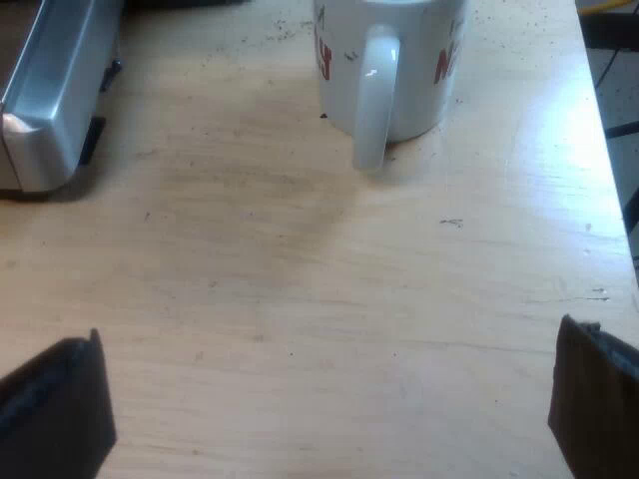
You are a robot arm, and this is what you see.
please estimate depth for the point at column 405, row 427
27.4 cm

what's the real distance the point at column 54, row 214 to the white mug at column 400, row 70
20.2 cm

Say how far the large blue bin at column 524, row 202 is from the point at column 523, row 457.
not in frame

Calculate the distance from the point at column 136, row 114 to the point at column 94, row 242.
9.3 cm

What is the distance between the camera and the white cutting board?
no white cutting board in this image

